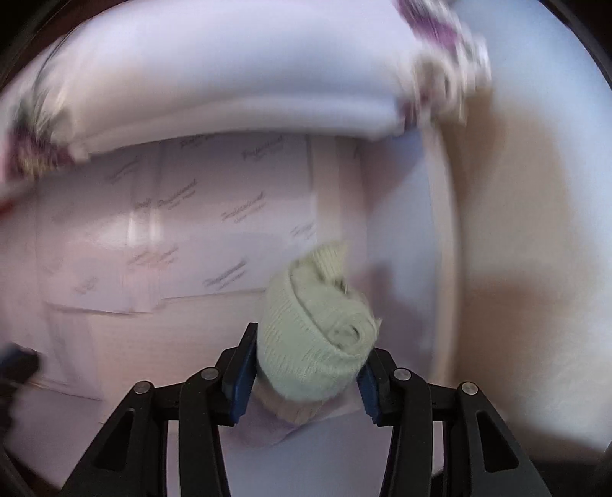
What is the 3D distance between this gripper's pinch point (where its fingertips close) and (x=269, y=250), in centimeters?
5.6

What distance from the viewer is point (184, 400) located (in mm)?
57

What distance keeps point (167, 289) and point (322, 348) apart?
0.398ft

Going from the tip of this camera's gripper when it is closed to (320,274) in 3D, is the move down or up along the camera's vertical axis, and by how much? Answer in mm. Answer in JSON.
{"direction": "up", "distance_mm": 31}

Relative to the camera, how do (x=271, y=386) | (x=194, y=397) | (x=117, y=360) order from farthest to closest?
1. (x=117, y=360)
2. (x=271, y=386)
3. (x=194, y=397)

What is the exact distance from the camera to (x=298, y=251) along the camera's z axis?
6.31 inches

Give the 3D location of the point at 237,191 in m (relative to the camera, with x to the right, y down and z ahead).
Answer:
(-0.044, -0.047, 0.151)

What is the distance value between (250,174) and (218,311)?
0.10m

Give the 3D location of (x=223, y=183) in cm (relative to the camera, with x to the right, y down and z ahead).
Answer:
(-5.4, -5.3, 14.9)

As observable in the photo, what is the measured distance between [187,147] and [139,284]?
0.10 meters

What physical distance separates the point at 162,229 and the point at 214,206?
41 mm

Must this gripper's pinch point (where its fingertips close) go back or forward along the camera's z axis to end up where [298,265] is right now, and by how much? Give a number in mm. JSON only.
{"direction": "back", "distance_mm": 33}

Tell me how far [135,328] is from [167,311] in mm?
33

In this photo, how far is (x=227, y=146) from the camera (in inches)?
5.85

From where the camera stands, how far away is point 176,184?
0.14 m

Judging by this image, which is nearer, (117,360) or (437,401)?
(437,401)

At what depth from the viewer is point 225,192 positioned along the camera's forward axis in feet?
0.49

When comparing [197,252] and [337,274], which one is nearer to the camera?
[337,274]

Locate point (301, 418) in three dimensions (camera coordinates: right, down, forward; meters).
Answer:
(-0.001, 0.079, 0.100)

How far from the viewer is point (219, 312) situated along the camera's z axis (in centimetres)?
15.1

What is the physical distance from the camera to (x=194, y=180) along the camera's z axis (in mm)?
145

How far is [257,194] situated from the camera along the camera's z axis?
0.504ft

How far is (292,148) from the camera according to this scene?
0.16 metres

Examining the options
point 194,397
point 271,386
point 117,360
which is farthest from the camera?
point 117,360

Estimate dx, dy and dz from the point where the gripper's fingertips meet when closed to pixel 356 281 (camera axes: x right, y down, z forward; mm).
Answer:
(38, -21, 42)

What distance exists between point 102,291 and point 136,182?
0.09 meters

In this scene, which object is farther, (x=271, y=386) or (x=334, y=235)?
(x=334, y=235)
